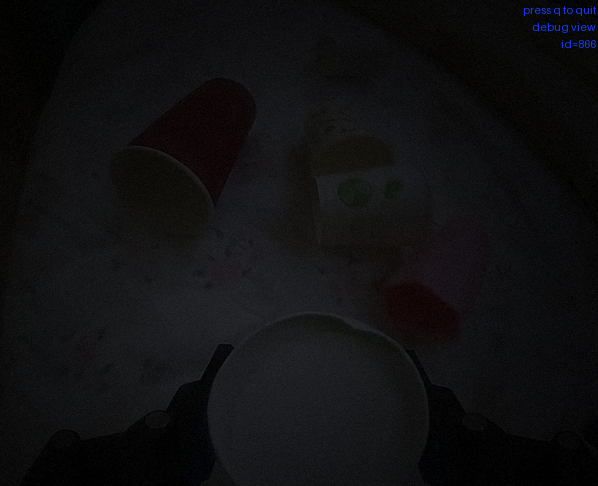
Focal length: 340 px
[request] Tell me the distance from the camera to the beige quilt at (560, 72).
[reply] Approximately 0.414 meters.
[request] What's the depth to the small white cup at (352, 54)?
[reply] 0.340 meters from the camera.
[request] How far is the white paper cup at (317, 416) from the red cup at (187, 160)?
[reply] ~0.173 meters
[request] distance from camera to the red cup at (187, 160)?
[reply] The red cup at (187, 160) sits about 0.197 meters away.
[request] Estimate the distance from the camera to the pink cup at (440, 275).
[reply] It's roughly 0.215 meters from the lens.
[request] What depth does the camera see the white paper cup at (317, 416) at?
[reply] 0.069 meters or so.
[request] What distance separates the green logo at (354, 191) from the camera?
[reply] 0.232 meters, roughly.
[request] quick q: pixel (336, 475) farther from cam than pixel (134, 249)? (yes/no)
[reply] no
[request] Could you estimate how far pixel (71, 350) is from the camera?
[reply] Around 0.192 meters.
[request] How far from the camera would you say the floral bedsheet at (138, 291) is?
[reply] Maybe 0.227 meters.
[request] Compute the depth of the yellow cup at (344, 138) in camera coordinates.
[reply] Maybe 0.242 meters.
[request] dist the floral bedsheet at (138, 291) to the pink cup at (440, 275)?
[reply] About 0.215 meters.
